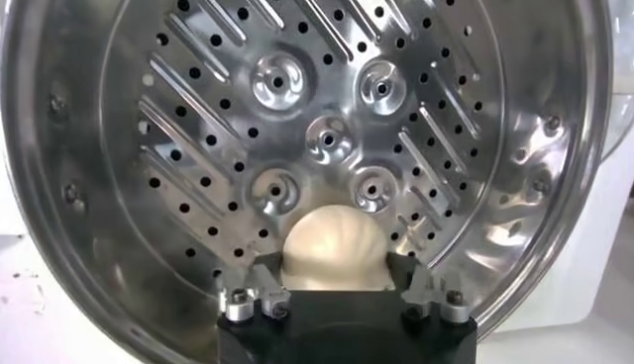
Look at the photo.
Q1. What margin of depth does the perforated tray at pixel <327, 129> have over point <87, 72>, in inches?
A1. The perforated tray at pixel <327, 129> is farther by 2.4 inches.

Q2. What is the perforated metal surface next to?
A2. The rounded cream object.

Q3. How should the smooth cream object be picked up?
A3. Grip it gently from both sides so that it doesn't slip or get squashed.

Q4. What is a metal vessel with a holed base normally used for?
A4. It is normally used for draining or steaming food.

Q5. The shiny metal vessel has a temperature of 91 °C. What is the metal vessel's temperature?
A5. 91 °C

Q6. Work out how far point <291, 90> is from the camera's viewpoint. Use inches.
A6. I'd say 8.2 inches.

